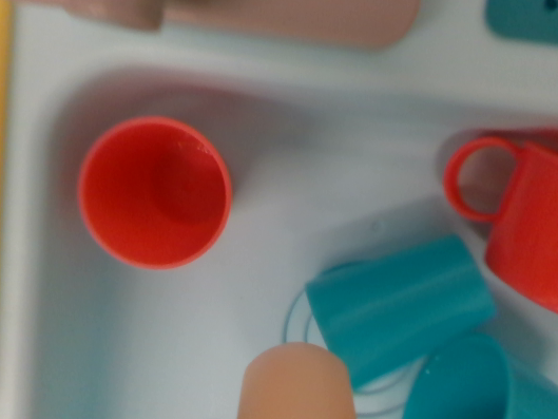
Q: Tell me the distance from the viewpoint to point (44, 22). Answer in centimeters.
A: 16.2 cm
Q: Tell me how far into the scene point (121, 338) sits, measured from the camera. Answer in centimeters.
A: 23.3 cm
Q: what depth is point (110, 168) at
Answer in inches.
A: 7.4 in
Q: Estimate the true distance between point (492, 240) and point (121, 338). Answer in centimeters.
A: 13.3 cm
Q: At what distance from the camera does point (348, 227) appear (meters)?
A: 0.228 m
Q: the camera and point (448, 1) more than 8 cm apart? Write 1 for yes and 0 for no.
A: 1
